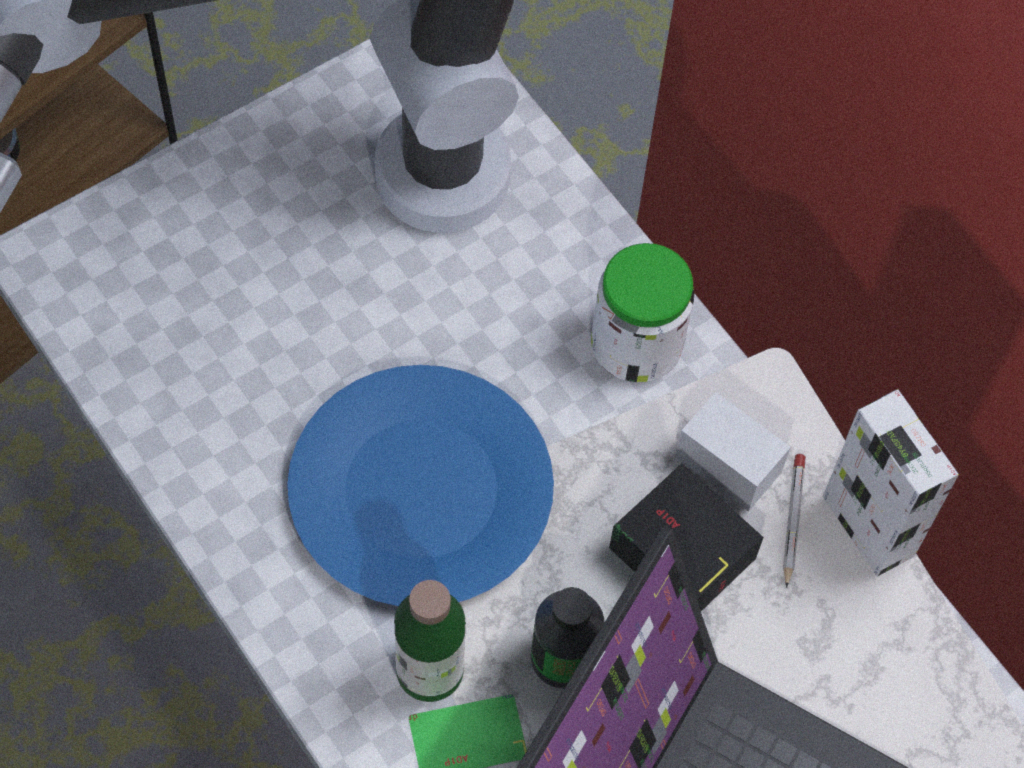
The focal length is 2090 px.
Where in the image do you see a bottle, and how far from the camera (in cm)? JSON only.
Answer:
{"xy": [429, 642], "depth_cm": 155.8}

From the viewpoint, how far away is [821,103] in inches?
83.47

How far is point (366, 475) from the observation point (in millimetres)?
1746

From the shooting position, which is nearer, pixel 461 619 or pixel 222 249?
pixel 461 619

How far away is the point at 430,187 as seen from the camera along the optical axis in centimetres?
184.0

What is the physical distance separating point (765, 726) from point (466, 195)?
1.743ft

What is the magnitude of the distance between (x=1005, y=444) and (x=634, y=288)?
2.035ft

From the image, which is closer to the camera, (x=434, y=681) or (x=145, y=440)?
(x=434, y=681)

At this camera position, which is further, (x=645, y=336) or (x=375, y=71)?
(x=375, y=71)

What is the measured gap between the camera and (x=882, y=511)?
5.426 feet

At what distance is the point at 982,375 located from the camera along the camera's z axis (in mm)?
2125

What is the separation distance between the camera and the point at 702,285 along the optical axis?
2617 mm

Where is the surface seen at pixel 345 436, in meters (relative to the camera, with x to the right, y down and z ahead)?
(-0.140, 0.044, 1.756)

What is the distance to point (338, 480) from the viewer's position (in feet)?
5.71

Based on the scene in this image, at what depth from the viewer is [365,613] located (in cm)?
169.5

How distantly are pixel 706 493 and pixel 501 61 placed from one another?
391mm

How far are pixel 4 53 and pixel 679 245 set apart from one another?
1.13m

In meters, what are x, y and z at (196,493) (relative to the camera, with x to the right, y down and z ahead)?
(-0.262, 0.091, 1.738)

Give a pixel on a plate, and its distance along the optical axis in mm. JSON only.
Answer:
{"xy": [420, 483], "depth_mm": 1745}
